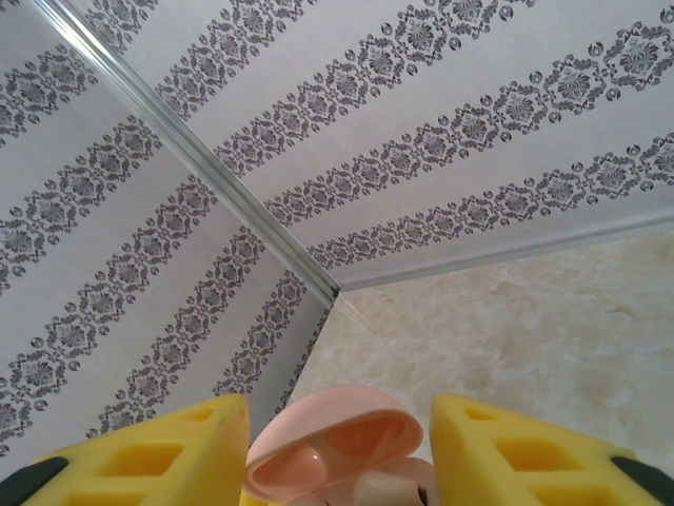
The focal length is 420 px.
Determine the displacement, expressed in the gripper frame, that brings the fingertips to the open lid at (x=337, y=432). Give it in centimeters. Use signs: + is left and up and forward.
[+0.1, -0.9, +0.3]

